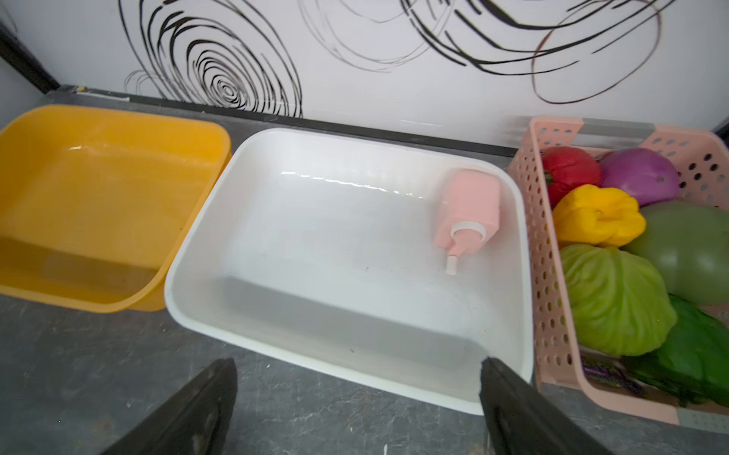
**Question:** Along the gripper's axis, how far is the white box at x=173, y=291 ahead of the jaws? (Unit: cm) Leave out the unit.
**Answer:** 13.5

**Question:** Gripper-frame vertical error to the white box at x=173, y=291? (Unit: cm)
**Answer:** 7.9 down

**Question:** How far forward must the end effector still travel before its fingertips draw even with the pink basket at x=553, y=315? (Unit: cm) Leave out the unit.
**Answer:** 11.7

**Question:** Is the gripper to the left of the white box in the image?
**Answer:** No.

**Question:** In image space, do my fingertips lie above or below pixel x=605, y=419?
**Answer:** Above.

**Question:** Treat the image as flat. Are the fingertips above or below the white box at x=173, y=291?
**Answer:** Below.

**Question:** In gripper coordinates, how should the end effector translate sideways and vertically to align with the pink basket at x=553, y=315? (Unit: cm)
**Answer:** 18.3 to the right, 8.8 down

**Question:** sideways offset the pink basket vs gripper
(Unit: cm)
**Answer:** 18.3 to the right

